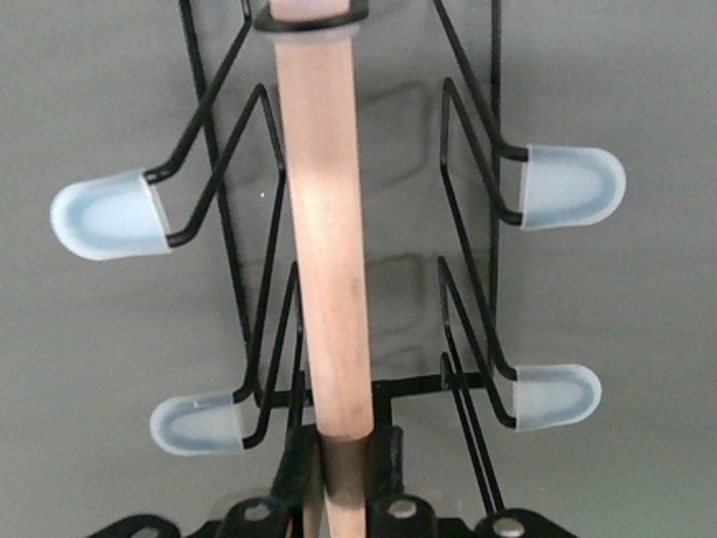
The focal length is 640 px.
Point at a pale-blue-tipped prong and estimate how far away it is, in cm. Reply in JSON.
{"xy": [106, 218], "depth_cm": 12.6}
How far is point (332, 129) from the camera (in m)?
0.11
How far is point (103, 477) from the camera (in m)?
0.38
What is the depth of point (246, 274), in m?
0.32
